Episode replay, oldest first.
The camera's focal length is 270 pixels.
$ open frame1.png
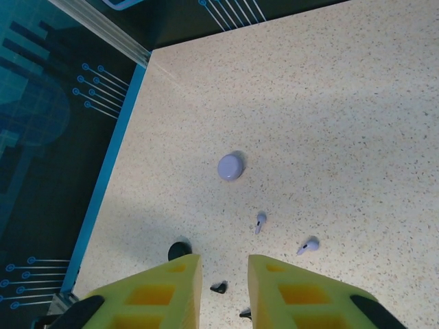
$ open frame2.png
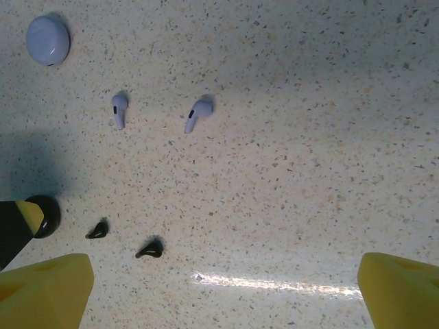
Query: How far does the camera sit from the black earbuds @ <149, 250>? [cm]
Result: 25.4 cm
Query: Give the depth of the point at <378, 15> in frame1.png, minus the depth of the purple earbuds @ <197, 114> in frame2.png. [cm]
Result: 20.1 cm
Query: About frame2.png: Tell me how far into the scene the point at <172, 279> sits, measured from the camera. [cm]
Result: 25.6 cm
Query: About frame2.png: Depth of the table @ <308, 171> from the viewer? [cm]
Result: 20.5 cm
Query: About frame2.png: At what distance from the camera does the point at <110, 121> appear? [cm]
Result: 27.2 cm
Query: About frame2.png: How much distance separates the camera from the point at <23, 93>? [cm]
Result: 31.7 cm
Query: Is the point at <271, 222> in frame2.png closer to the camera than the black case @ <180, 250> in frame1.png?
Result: Yes
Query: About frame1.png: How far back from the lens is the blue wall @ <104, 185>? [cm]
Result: 75.2 cm
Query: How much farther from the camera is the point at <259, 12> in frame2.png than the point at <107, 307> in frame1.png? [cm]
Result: 15.2 cm
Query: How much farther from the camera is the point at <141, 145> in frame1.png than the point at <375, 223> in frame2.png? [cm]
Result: 50.1 cm
